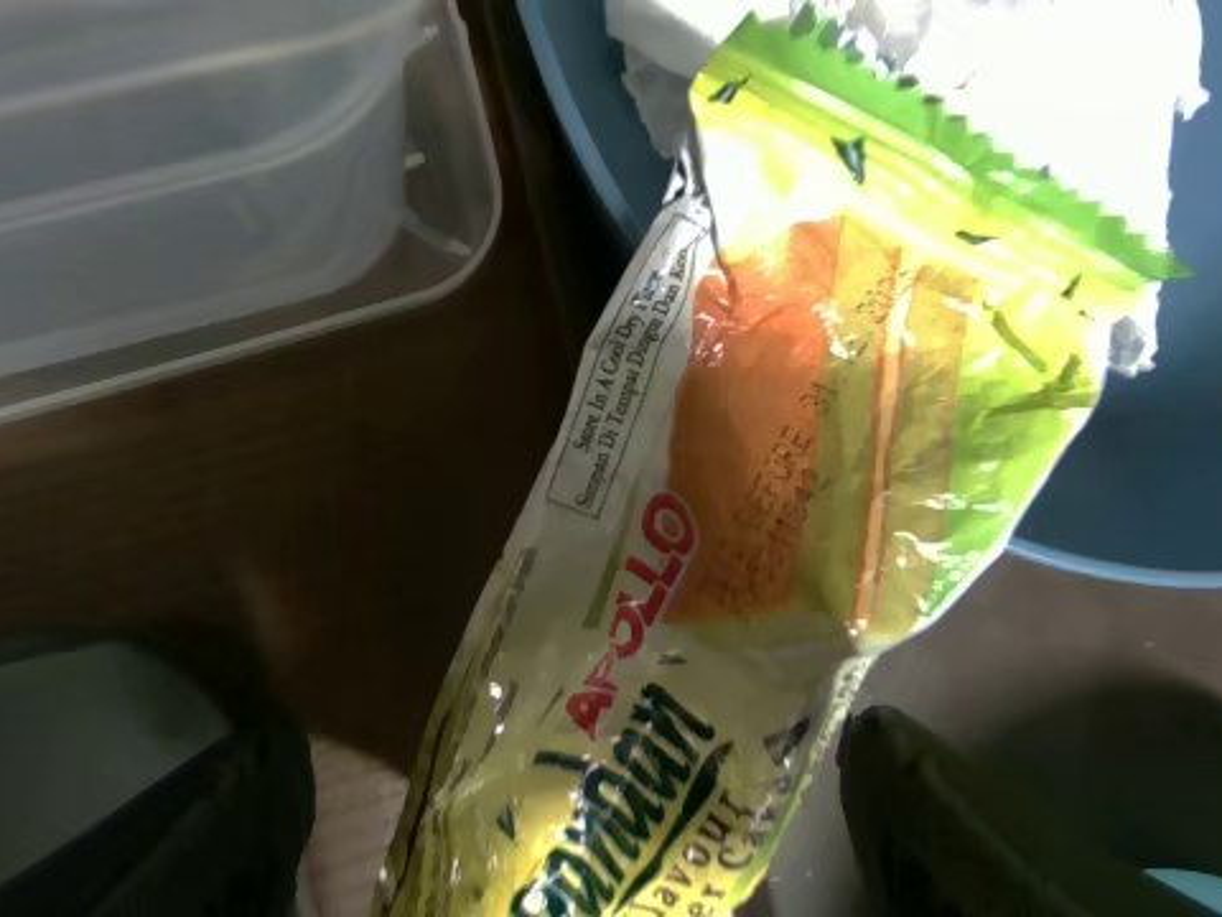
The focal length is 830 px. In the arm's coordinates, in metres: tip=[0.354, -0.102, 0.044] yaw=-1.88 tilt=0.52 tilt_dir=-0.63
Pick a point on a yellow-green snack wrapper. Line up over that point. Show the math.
Yellow-green snack wrapper: at (838, 378)
Spot straight below the gripper: (563, 752)
Gap right in the image ≈ 0.024 m
Gap up in the image ≈ 0.042 m
Image right, in the arm's axes = (cos(yaw), sin(yaw)) = (cos(-1.88), sin(-1.88)) = (-0.304, -0.953)
Image up, in the arm's axes = (-sin(yaw), cos(yaw)) = (0.953, -0.304)
Move = gap right · image right + gap up · image up = 0.024 · (-0.304, -0.953) + 0.042 · (0.953, -0.304) = (0.033, -0.036) m
Goal = tip + move = (0.354, -0.102) + (0.033, -0.036) = (0.387, -0.138) m
Distance to move = √(0.033² + (-0.036)²) = 0.049 m
Already lined up (within 0.02 m)? 0.049 ≥ 0.02, so no
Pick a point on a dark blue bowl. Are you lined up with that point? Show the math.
Dark blue bowl: at (1213, 487)
Spot straight below the gripper: (563, 752)
Gap right in the image ≈ 0.106 m
Gap up in the image ≈ 0.032 m
Image right, in the arm's axes = (cos(yaw), sin(yaw)) = (cos(-1.88), sin(-1.88)) = (-0.304, -0.953)
Image up, in the arm's axes = (-sin(yaw), cos(yaw)) = (0.953, -0.304)
Move = gap right · image right + gap up · image up = 0.106 · (-0.304, -0.953) + 0.032 · (0.953, -0.304) = (-0.002, -0.111) m
Goal = tip + move = (0.354, -0.102) + (-0.002, -0.111) = (0.352, -0.213) m
Distance to move = √((-0.002)² + (-0.111)²) = 0.111 m
Lined up (within 0.02 m)? 0.111 ≥ 0.02, so no
